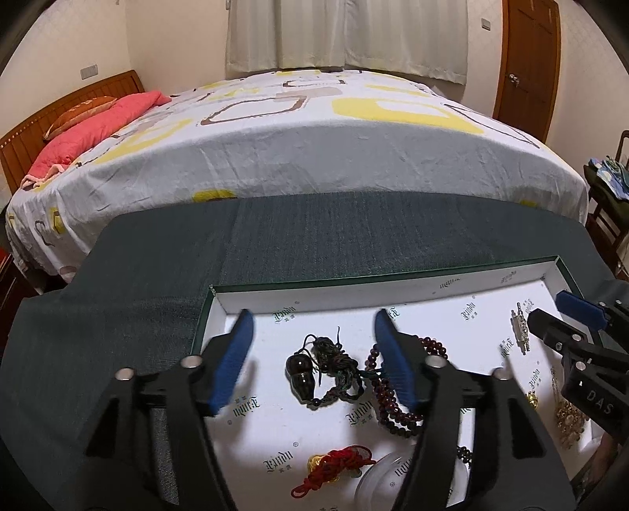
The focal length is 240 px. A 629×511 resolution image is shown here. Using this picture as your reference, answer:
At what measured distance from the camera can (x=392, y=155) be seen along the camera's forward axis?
30.7 centimetres

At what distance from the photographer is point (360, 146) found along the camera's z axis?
0.30 meters

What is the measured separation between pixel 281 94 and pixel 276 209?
0.44 metres

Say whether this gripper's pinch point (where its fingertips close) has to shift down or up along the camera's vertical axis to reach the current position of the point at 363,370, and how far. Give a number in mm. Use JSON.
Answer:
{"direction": "down", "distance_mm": 37}

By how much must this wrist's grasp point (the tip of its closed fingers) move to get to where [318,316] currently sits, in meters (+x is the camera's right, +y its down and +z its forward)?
(0.003, 0.011, 0.043)

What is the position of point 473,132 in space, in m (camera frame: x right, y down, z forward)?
(0.247, -0.190, 0.283)

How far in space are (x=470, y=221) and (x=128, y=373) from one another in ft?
1.16

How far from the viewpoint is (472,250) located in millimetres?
232

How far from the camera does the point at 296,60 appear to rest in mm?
1176

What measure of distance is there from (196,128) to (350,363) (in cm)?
45.0

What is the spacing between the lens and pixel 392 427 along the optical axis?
113 mm

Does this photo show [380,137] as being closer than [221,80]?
Yes

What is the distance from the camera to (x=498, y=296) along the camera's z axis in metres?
0.17

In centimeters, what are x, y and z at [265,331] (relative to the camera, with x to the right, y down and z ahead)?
(-3.6, 5.6, 16.7)

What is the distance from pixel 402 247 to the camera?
0.24 m

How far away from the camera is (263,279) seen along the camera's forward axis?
221 mm

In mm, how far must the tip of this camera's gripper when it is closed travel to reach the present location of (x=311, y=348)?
39

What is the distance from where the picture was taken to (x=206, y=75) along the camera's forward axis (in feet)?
4.16

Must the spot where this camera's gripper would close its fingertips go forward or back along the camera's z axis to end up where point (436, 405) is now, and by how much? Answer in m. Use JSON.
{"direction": "back", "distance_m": 0.076}

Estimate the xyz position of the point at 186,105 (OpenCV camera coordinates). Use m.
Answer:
(-0.474, -0.547, 0.680)

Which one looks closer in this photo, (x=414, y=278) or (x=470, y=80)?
(x=414, y=278)

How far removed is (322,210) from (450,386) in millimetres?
252

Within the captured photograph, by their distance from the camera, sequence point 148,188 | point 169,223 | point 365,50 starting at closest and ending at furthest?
point 169,223
point 148,188
point 365,50

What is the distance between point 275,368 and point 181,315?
0.09 metres

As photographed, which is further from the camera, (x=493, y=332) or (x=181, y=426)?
(x=493, y=332)

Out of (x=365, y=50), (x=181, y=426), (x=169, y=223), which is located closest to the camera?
(x=181, y=426)

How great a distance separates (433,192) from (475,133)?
0.12 m
